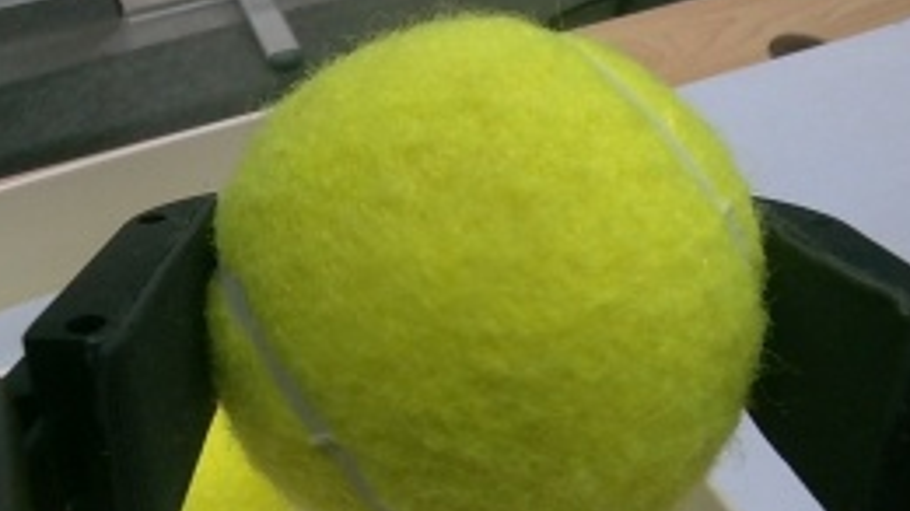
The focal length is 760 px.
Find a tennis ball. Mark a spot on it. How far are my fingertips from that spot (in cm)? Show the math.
Where the fingertips would meet: pixel (459, 282), depth ≈ 10.8 cm
Tennis ball: pixel (484, 316), depth ≈ 7.9 cm
Ahead = object depth - fingertip depth = 7.9 - 10.8 = -2.9 cm
Right of the fingertips ≈ 0.1 cm
Down from the fingertips ≈ 0.5 cm
Distance = √(ahead² + right² + down²) = √((-2.9)² + 0.1² + 0.5²) = 2.9 cm
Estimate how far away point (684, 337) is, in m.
0.083
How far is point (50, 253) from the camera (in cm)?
19.4
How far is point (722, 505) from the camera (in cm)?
13.4
